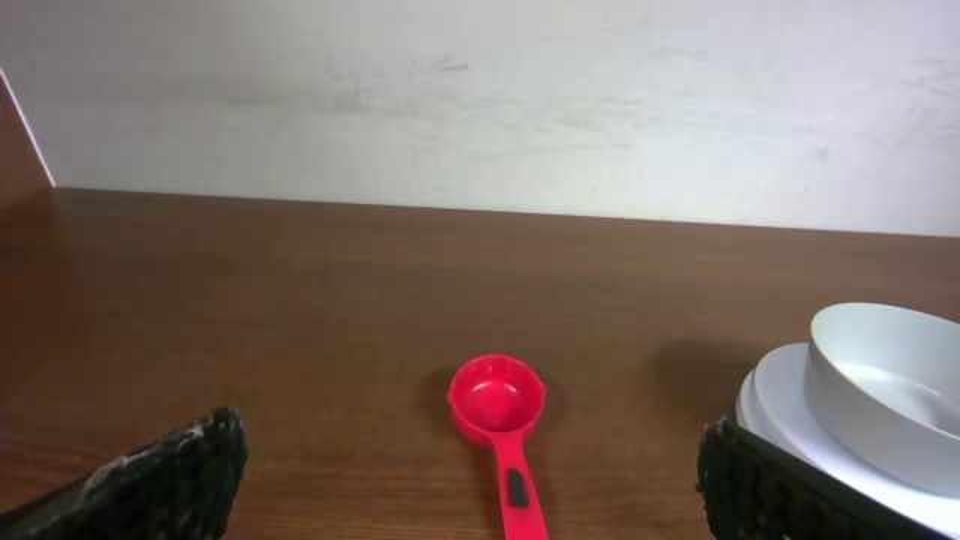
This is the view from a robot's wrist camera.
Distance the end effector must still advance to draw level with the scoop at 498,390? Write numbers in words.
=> One hundred eighty-six millimetres
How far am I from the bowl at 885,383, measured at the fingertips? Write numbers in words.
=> Three hundred thirty-eight millimetres
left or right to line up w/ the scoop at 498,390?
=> Right
